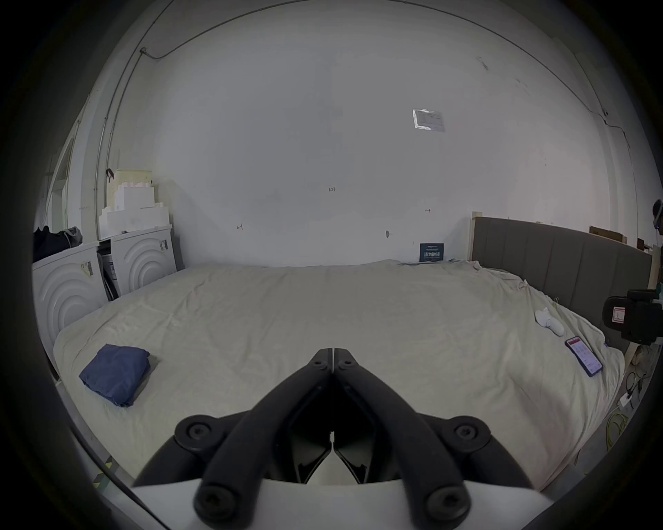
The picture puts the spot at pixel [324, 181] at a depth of 1.121m.
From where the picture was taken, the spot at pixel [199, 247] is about 1.287m away.
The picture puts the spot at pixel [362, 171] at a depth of 1.091m.
